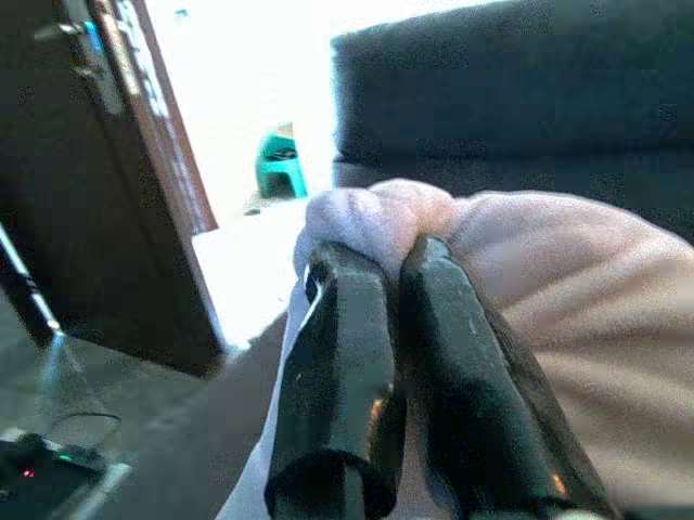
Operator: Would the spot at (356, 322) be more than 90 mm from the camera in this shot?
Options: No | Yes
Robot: No
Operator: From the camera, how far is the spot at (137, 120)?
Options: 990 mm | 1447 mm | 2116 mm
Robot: 990 mm
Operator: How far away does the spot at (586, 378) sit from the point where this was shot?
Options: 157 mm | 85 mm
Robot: 85 mm
